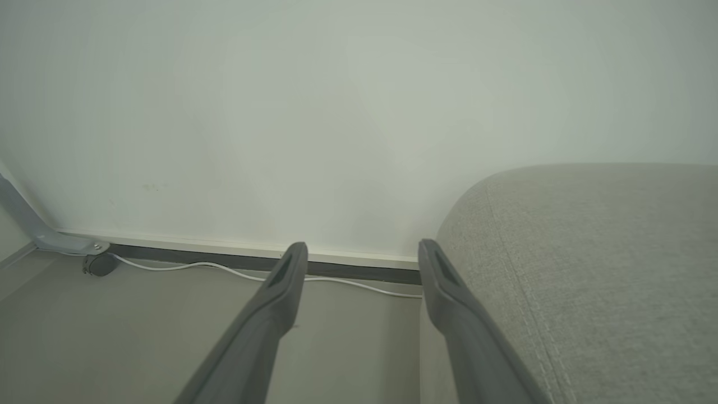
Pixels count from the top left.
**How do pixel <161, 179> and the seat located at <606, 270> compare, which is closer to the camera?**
the seat located at <606, 270>

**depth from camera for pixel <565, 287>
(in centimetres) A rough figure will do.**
~15 cm

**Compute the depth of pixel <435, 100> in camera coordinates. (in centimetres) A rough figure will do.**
~39 cm

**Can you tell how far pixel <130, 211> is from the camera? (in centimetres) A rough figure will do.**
~63 cm

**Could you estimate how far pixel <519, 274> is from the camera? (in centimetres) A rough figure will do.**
~17 cm

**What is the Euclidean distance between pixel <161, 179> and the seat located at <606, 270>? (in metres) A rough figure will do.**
~0.68 m

